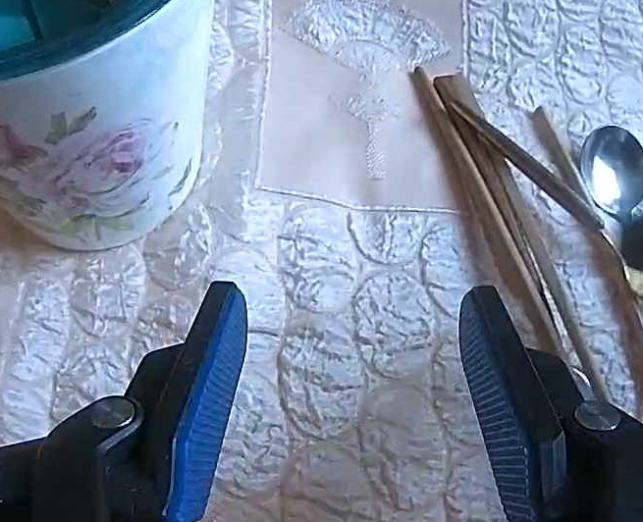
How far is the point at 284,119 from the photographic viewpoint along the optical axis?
25.4 centimetres

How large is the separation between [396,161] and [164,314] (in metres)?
0.113

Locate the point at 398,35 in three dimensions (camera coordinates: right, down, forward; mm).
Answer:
(37, -107, 274)

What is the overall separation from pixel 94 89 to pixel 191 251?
9.3 centimetres

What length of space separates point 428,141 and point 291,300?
0.094 m

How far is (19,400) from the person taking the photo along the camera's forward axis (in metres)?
0.191

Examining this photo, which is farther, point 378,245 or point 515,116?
point 515,116

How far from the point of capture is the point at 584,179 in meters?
0.251

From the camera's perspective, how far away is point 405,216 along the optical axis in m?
0.239

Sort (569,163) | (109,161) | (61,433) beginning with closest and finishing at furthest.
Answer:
(61,433), (109,161), (569,163)

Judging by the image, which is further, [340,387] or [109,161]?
[340,387]

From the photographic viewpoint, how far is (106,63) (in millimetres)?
135

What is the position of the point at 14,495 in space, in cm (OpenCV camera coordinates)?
(-3.9, 3.2, 6.7)

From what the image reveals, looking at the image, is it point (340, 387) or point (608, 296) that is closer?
point (340, 387)

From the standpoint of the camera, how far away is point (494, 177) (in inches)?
9.74

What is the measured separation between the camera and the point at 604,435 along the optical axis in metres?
0.074

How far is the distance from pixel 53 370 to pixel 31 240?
2.14 inches

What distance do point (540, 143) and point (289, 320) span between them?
0.142m

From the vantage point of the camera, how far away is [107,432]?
0.257 ft

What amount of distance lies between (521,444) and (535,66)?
9.68 inches

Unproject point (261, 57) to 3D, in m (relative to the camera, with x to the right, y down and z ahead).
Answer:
(-0.028, -0.093, 0.266)

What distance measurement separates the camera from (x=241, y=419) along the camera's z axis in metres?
0.199

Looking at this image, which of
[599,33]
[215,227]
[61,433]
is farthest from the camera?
[599,33]
